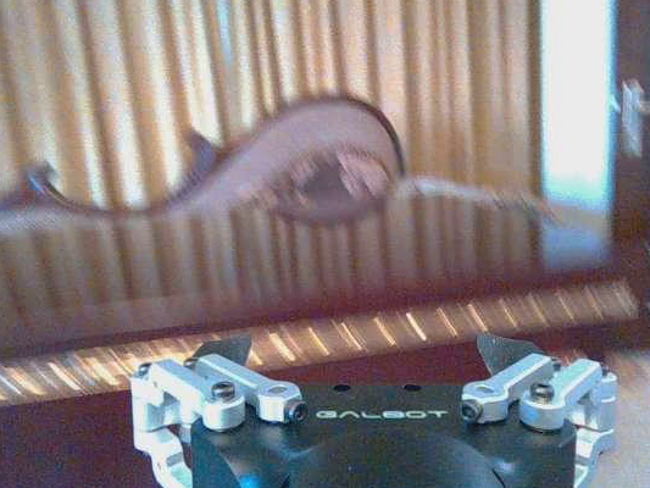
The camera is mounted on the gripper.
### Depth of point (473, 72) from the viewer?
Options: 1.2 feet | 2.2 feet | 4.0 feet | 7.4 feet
7.4 feet

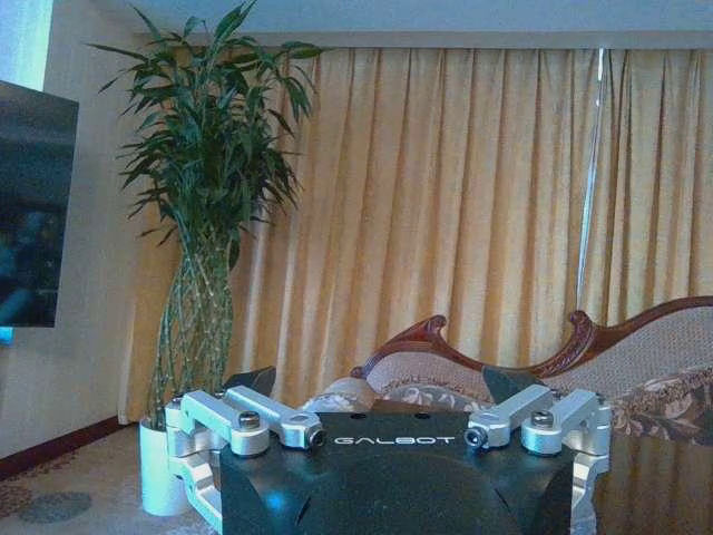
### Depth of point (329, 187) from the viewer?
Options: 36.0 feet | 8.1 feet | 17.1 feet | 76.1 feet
8.1 feet

